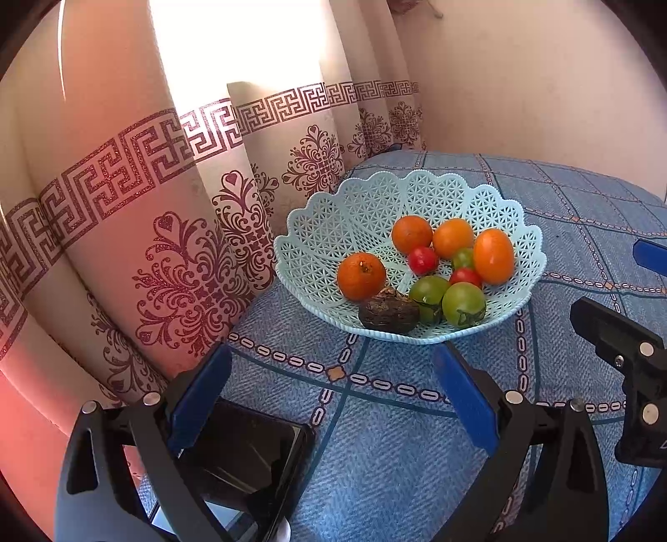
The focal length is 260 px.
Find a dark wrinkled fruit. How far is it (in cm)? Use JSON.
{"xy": [390, 311], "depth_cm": 14.5}
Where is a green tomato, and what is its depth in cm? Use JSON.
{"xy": [464, 305], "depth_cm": 13.1}
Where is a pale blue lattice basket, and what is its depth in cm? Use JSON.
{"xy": [355, 219], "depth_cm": 26.7}
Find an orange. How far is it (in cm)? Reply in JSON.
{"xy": [492, 251], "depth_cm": 15.4}
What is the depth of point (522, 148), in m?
0.783
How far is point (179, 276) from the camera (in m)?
0.171
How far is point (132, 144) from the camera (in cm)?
11.4
